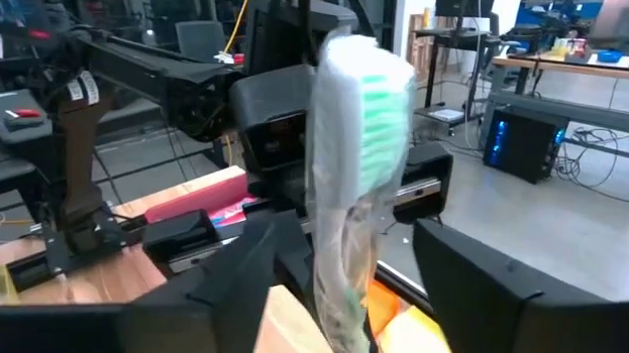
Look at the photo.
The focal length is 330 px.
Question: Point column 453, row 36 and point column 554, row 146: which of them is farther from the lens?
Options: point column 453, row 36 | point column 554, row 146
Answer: point column 453, row 36

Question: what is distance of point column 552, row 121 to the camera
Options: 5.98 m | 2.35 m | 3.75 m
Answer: 2.35 m

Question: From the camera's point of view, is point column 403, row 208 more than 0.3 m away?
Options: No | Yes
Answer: No

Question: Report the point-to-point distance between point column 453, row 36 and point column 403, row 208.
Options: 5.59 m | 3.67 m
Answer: 3.67 m

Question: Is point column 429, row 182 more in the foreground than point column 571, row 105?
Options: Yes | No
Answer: Yes

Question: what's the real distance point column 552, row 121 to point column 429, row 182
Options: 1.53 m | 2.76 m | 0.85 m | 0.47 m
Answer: 2.76 m

